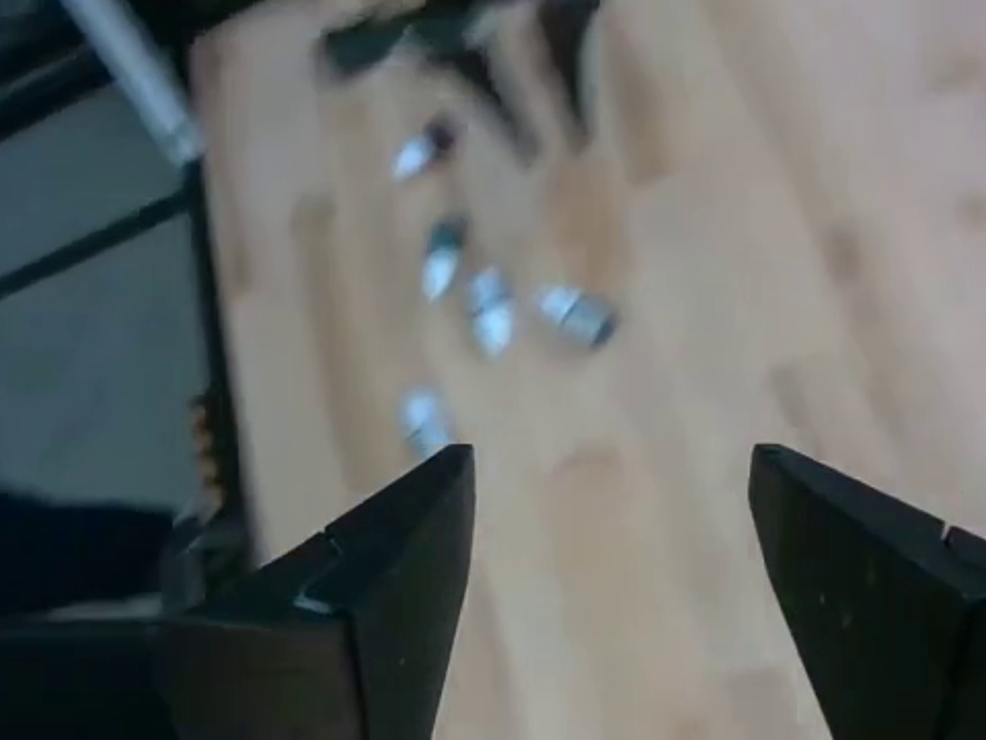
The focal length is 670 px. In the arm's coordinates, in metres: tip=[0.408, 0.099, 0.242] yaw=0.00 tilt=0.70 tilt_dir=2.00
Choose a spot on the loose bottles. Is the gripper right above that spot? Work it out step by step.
Loose bottles: at (491, 321)
Where the gripper would land: (749, 526)
Offset right in the image ≈ -0.138 m
Offset up in the image ≈ 0.118 m
Image right, in the arm's axes = (cos(yaw), sin(yaw)) = (cos(0.00), sin(0.00)) = (1.000, 0.000)
Image up, in the arm's axes = (-sin(yaw), cos(yaw)) = (0.000, 1.000)
Move = offset right × image right + offset up × image up = -0.138 × (1.000, 0.000) + 0.118 × (0.000, 1.000) = (-0.138, 0.118) m
Target = tip + move = (0.408, 0.099) + (-0.138, 0.118) = (0.270, 0.217) m
Distance to move = √((-0.138)² + 0.118²) = 0.182 m
Lined up (within 0.02 m)? 0.182 ≥ 0.02, so no
